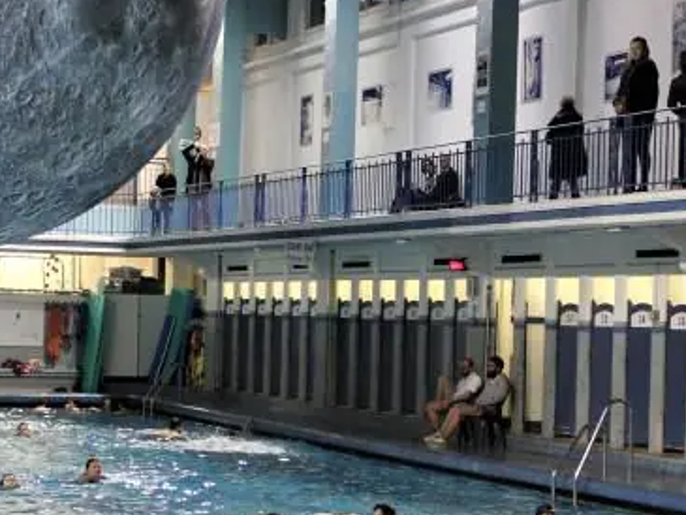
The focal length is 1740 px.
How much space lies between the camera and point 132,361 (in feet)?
136

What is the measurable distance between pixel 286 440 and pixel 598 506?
9760mm

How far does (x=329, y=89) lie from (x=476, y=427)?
11243 mm

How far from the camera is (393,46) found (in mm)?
34631

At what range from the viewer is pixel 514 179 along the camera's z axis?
26.9 metres

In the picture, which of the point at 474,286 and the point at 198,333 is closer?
the point at 474,286

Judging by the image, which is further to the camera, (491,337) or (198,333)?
(198,333)

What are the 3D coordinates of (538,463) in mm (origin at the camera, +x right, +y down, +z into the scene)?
(2601, 2736, 22962)

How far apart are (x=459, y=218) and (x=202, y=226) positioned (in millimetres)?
12587

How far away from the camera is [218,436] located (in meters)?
29.7

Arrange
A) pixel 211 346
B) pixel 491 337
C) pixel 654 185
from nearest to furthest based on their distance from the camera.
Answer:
pixel 654 185 < pixel 491 337 < pixel 211 346

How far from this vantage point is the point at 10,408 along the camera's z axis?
35.1 m

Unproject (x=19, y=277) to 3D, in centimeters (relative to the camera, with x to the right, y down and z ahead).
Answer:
(-801, 50, 4329)

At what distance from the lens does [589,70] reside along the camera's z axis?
28186 mm

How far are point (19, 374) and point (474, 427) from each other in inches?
712

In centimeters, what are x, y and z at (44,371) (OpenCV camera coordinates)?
(-713, 272, 4155)

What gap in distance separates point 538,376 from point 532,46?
5.98 m

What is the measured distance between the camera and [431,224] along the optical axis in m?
27.7

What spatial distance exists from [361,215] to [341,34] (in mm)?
4988

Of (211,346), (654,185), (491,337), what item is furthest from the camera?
(211,346)

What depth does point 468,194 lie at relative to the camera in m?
28.5

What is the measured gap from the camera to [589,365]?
1018 inches
